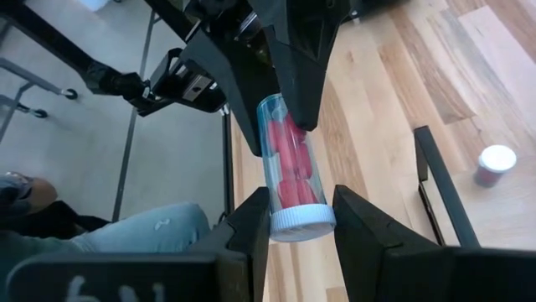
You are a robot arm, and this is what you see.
**Give the lateral move that would center the gripper on the white cap located at <497, 158>.**
20.5 cm to the right

**What depth does the camera see the white cap located at <497, 158> at?**
25.8 cm

